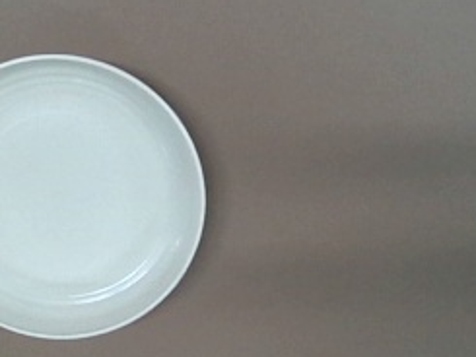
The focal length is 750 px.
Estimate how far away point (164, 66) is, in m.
0.507
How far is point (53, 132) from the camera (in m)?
0.516
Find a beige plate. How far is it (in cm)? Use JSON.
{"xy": [59, 198], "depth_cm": 52.8}
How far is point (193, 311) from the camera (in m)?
0.551
